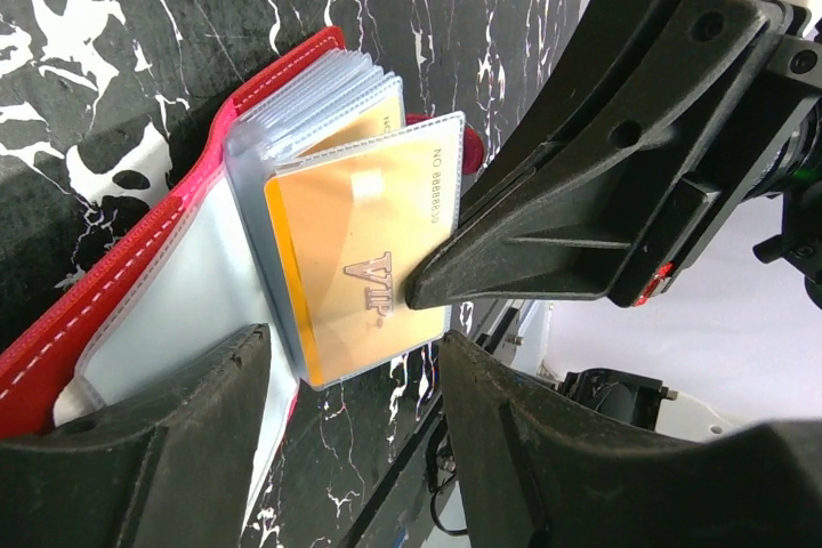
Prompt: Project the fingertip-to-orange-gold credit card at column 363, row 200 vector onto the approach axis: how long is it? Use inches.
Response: 0.9

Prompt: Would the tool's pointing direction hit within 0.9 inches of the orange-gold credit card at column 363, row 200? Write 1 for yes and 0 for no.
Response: 0

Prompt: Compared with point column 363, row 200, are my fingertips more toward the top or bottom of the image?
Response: bottom

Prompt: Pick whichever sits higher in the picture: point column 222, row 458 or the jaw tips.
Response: the jaw tips

